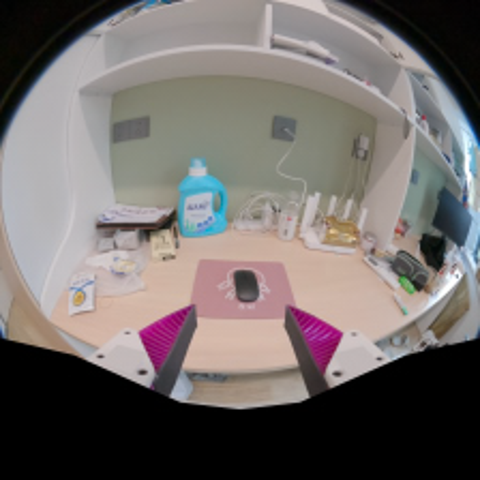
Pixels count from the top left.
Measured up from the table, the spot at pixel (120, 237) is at 56 mm.
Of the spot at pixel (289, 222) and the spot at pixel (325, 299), the spot at pixel (325, 299) is lower.
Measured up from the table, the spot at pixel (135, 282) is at 19 mm.
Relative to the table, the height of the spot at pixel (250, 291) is 18 mm.
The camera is 366 mm above the table.
